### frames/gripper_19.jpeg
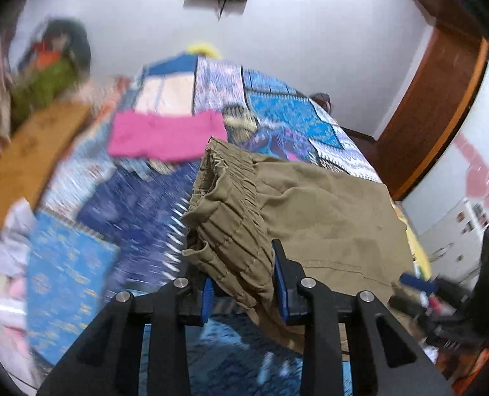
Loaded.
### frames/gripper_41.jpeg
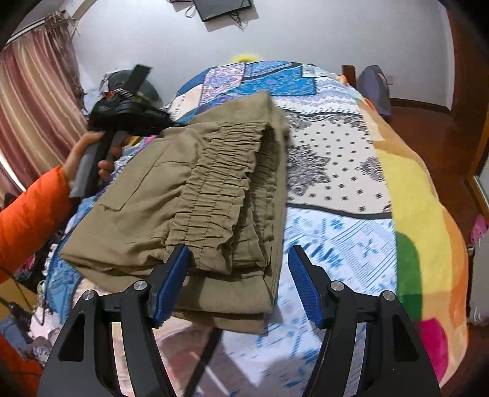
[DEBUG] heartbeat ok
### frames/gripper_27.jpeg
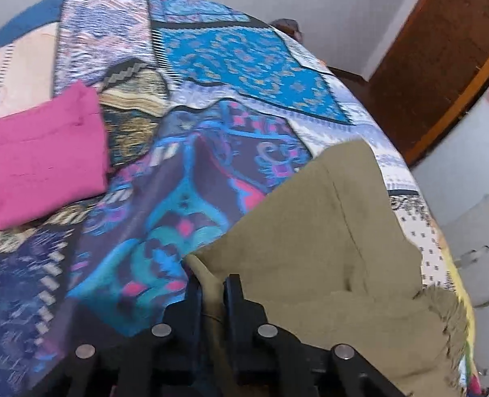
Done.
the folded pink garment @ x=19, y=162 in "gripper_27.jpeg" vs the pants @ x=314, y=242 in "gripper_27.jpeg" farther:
The folded pink garment
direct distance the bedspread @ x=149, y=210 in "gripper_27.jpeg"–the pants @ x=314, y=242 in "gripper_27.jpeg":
100 millimetres
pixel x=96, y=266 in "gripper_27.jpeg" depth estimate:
97 millimetres
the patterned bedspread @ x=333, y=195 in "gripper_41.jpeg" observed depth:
176 millimetres
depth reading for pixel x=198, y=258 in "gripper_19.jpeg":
82 millimetres
